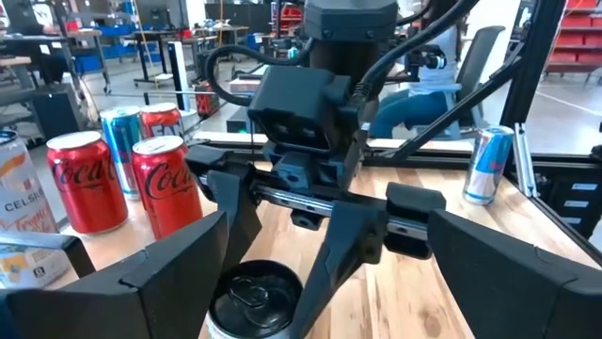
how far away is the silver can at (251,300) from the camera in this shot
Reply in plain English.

The photo places the silver can at (251,300) at a depth of 6.7 inches.

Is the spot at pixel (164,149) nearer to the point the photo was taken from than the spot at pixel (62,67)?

yes

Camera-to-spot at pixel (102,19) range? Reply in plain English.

Seen from the camera, the spot at pixel (102,19) lies at a depth of 167.7 inches.

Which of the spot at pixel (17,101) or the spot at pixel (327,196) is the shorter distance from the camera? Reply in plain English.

Between the spot at pixel (17,101) and the spot at pixel (327,196), the lens is nearest to the spot at pixel (327,196).

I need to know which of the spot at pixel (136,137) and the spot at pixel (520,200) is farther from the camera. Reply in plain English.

Comparing how far the spot at pixel (136,137) and the spot at pixel (520,200) are from the camera, the farther is the spot at pixel (520,200).

